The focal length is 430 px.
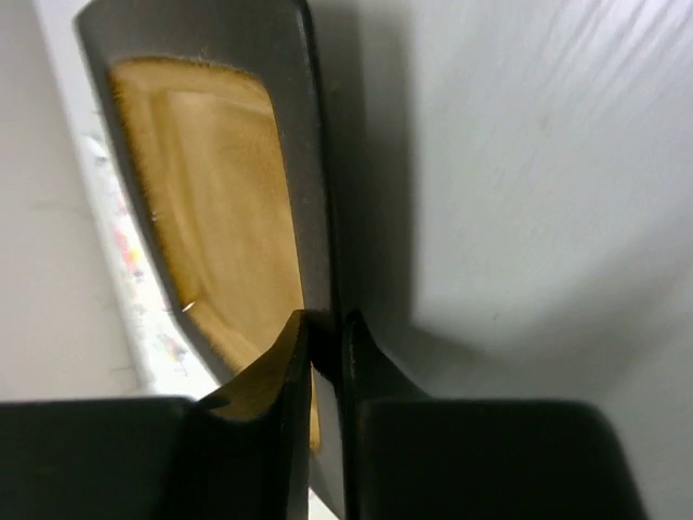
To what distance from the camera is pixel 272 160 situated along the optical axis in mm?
144

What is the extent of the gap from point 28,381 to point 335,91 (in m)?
0.918

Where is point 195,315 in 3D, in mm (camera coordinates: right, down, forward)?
(-96, 33, 269)

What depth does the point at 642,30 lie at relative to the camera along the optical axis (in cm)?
6.8

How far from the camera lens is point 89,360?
843mm

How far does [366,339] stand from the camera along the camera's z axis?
0.112 m

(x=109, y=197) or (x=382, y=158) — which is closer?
(x=382, y=158)

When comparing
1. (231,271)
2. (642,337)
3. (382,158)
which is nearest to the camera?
(642,337)

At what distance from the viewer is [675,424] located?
0.086 metres

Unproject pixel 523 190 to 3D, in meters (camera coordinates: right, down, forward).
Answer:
(0.038, -0.016, 0.093)

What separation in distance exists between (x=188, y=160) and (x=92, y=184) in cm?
41.9

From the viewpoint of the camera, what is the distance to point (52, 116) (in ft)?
1.589

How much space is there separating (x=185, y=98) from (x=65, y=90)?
15.16 inches

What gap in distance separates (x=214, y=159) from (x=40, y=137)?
450mm

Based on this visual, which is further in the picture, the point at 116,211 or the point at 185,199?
the point at 116,211

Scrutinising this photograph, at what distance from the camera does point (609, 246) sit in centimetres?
8.4

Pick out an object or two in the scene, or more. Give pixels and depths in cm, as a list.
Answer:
- dark square plate (206, 195): 20.0 cm

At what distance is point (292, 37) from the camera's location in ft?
0.320
